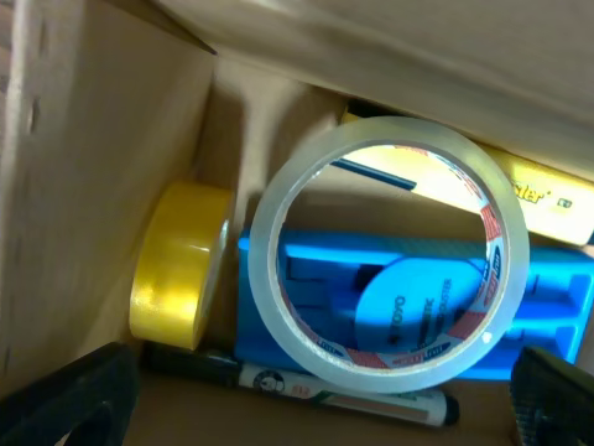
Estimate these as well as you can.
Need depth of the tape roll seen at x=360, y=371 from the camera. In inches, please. 5.3
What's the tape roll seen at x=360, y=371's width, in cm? 9.1
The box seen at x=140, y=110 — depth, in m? 0.092
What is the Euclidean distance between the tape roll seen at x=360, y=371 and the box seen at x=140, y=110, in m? 0.102
